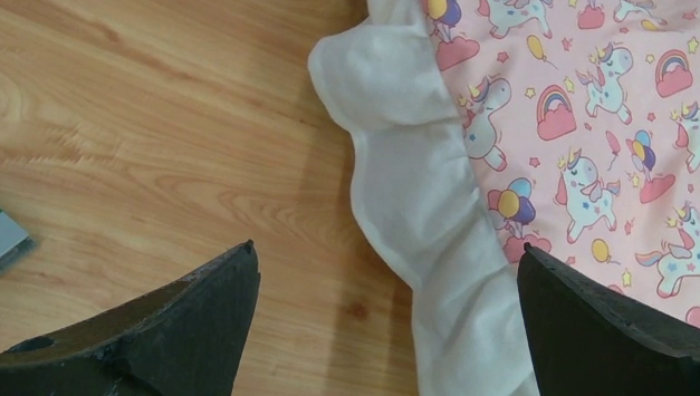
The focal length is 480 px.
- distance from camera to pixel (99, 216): 33 centimetres
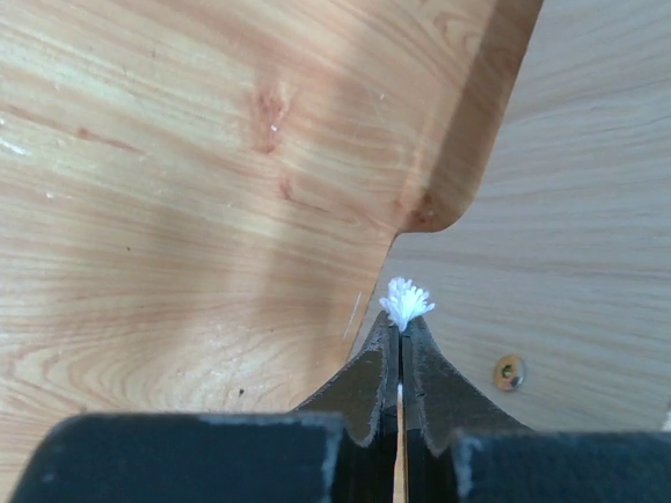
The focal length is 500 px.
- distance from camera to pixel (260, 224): 22 centimetres
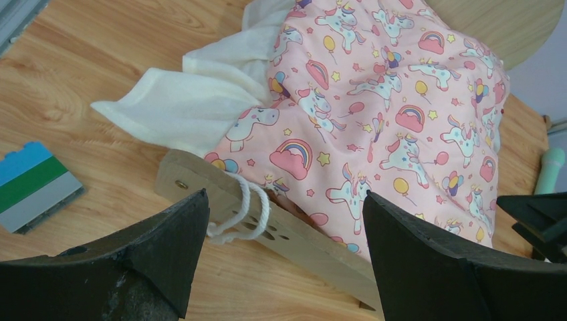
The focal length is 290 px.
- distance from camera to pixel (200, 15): 42 centimetres
